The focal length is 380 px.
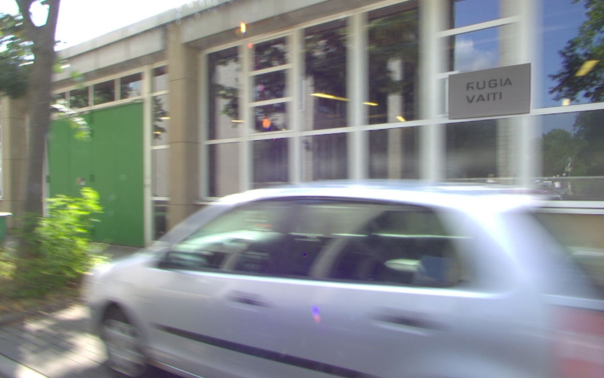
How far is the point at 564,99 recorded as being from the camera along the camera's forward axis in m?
18.3

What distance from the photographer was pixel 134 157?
9.24 meters

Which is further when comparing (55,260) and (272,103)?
(272,103)

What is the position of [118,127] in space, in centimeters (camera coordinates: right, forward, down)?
(-469, 959, -152)

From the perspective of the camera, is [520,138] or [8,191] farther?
[8,191]

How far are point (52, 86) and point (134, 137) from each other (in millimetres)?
4089

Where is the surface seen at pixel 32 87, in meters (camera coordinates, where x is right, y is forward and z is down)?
(-3.67, 5.07, -1.33)

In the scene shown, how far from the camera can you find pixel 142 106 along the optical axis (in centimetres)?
914

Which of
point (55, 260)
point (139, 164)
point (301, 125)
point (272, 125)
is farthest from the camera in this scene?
point (272, 125)

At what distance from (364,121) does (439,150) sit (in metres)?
1.25

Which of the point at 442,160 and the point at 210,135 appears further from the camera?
the point at 210,135

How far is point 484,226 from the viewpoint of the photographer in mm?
1731

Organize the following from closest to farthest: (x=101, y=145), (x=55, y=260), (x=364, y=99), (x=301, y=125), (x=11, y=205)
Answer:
1. (x=55, y=260)
2. (x=364, y=99)
3. (x=301, y=125)
4. (x=101, y=145)
5. (x=11, y=205)

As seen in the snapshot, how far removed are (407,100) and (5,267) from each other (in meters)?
6.23

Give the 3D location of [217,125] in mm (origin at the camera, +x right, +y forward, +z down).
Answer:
(-1868, 8359, -1345)

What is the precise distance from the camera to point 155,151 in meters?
9.06

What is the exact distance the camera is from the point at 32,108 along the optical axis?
5.10 metres

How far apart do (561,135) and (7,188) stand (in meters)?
14.2

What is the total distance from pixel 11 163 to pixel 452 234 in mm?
13702

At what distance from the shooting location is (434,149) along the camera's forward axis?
5.74 metres

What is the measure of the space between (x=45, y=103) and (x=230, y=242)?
3.89 meters

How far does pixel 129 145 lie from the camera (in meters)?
9.36

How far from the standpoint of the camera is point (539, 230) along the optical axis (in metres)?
1.78
